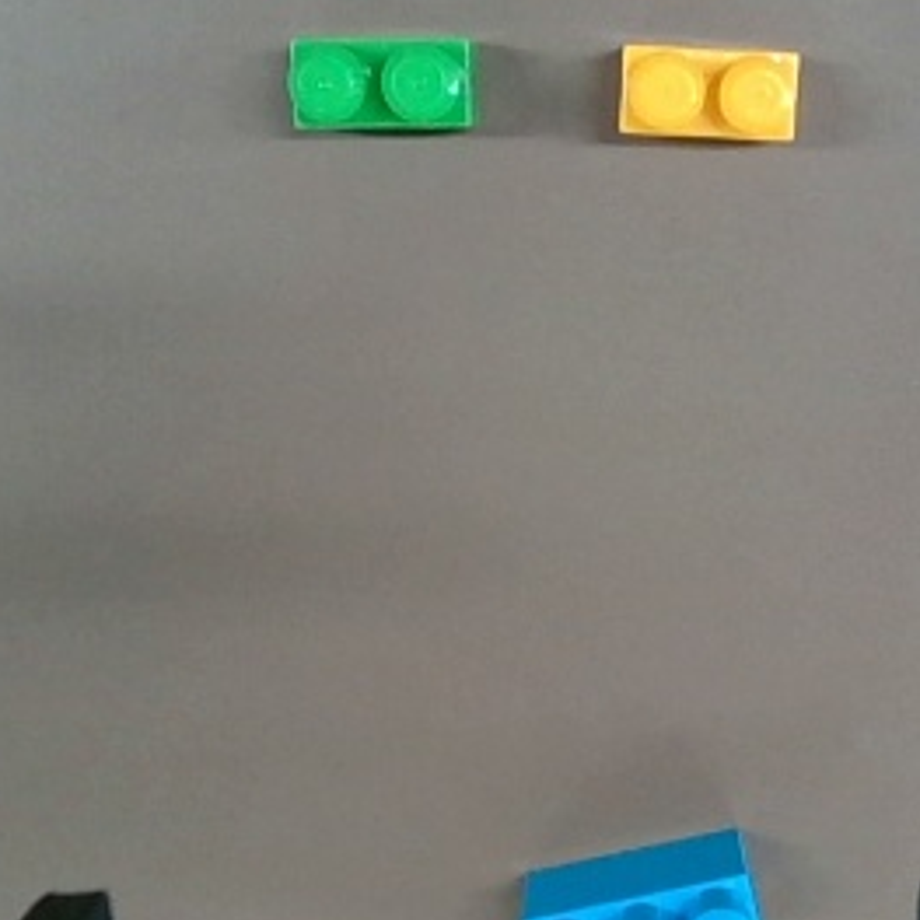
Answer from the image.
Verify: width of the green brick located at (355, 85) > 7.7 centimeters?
No.
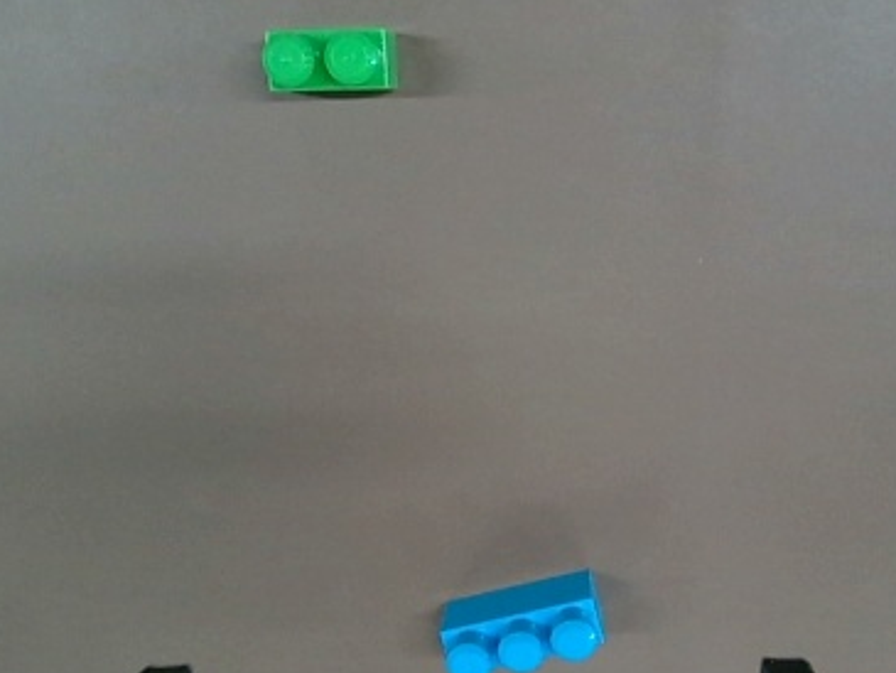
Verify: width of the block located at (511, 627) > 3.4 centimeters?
Yes.
